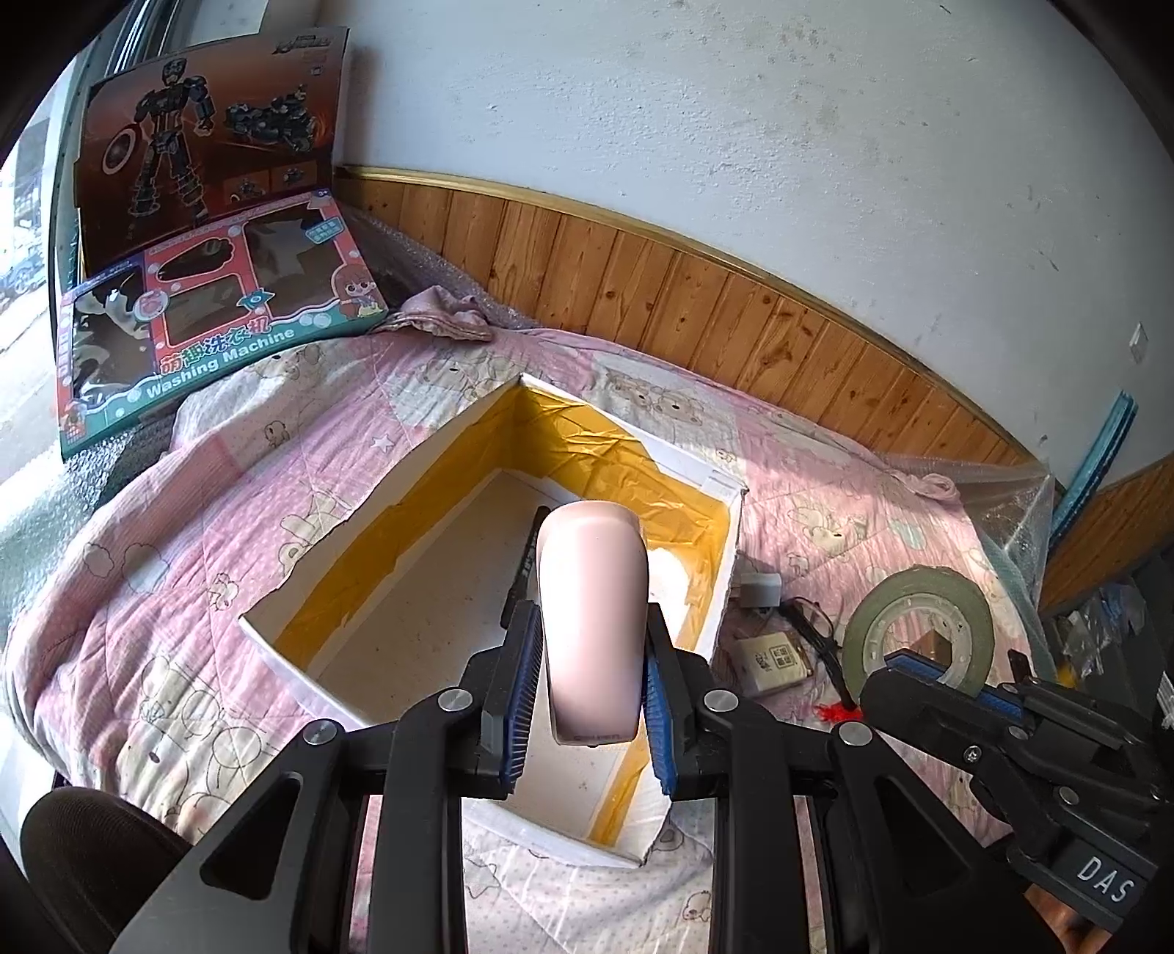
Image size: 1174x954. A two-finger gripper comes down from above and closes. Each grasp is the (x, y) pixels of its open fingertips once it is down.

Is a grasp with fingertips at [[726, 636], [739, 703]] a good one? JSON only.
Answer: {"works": false, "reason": "slips"}

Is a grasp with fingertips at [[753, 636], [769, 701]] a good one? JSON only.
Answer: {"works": true}

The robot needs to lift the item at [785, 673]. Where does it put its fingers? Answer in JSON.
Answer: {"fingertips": [[756, 633], [782, 701]]}

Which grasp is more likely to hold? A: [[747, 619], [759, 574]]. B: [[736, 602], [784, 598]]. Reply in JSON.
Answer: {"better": "A", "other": "slips"}

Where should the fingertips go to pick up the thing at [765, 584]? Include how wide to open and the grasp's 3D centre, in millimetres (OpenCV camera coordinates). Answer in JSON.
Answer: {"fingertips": [[723, 574], [784, 619]], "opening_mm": 82, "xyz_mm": [171, 102, 432]}

